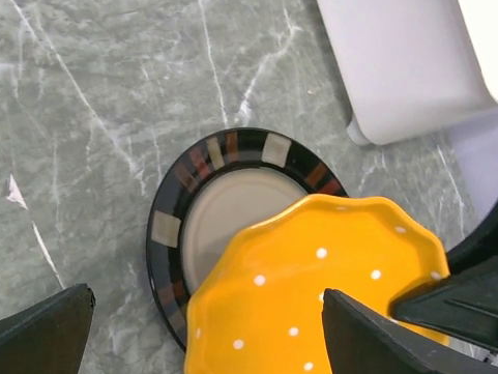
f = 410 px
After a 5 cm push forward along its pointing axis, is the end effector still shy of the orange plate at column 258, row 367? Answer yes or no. no
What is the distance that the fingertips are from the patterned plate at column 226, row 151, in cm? 21.6 cm
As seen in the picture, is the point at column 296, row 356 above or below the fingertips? below
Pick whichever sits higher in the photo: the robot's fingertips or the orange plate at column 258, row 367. the robot's fingertips
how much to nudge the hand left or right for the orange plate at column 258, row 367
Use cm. right by 3.0 cm
